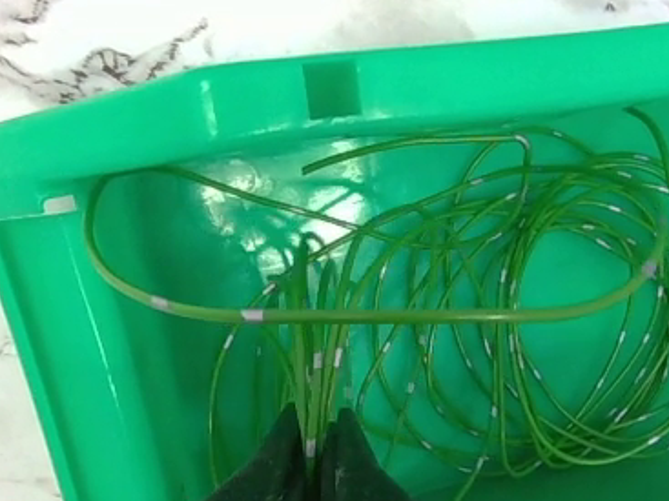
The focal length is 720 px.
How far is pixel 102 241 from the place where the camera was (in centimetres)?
13.3

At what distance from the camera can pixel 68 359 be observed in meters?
0.13

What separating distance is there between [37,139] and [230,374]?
0.08m

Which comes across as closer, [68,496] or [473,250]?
[68,496]

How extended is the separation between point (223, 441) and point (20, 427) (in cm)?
4.7

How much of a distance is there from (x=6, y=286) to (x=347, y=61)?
7.8 centimetres

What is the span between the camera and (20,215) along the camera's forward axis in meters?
0.12

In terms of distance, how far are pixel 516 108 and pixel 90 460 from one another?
9.8cm

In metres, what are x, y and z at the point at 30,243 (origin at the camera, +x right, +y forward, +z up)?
(-0.052, 0.124, 0.001)

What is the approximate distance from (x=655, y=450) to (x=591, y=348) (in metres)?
0.03

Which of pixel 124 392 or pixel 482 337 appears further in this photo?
pixel 482 337

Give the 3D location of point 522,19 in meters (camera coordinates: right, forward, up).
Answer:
(0.047, 0.183, 0.057)

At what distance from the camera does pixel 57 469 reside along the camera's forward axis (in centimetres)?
13.9

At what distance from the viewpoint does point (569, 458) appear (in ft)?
0.62

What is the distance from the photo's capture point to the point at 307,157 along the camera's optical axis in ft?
0.56

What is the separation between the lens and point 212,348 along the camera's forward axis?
16.8 centimetres

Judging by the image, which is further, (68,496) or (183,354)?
(183,354)

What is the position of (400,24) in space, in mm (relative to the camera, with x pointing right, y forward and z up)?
(16, 175, 53)

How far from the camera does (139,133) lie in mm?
97

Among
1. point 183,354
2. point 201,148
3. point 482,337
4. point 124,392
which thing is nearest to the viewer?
point 201,148

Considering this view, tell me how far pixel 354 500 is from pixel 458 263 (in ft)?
0.33

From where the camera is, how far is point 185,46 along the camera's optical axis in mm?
164

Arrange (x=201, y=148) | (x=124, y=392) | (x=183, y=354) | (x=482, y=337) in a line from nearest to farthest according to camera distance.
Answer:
(x=201, y=148) → (x=124, y=392) → (x=183, y=354) → (x=482, y=337)
